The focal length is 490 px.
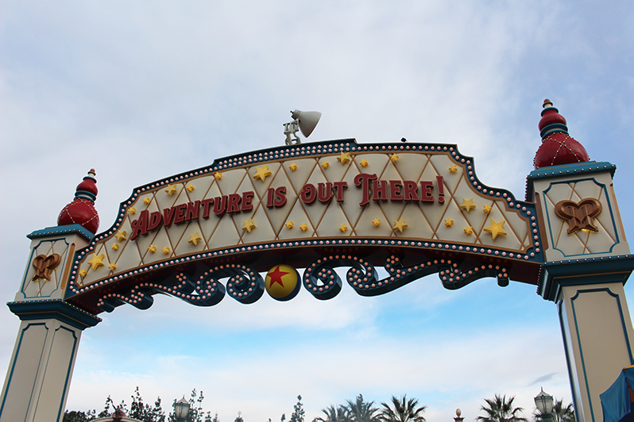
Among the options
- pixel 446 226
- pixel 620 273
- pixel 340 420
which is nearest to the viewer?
pixel 620 273

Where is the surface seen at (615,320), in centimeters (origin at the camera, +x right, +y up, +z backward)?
(362, -134, -600)

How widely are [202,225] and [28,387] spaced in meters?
3.89

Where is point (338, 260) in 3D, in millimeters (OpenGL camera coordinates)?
(342, -776, -7730)

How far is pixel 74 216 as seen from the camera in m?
9.70

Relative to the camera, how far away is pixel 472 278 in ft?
23.3

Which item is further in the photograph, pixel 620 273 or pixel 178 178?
pixel 178 178

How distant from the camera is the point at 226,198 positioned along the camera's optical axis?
340 inches

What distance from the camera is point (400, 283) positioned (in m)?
7.40

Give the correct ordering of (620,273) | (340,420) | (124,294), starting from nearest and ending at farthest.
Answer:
(620,273) < (124,294) < (340,420)

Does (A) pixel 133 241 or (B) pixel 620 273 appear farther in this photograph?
(A) pixel 133 241

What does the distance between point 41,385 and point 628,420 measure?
27.5 ft

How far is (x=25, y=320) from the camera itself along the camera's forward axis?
888 centimetres

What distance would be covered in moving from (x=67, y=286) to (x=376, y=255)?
566 centimetres

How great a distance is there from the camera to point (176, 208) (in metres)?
8.94

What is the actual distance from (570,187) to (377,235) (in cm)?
275

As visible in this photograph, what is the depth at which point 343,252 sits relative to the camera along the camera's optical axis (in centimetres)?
772

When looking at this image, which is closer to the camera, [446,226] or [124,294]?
[446,226]

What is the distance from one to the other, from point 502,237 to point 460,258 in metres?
0.66

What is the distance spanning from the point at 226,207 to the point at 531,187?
4902 mm

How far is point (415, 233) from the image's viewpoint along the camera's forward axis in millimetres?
7371

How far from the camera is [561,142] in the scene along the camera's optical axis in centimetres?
729

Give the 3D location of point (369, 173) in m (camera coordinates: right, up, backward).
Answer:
(0.87, 0.62, -8.11)
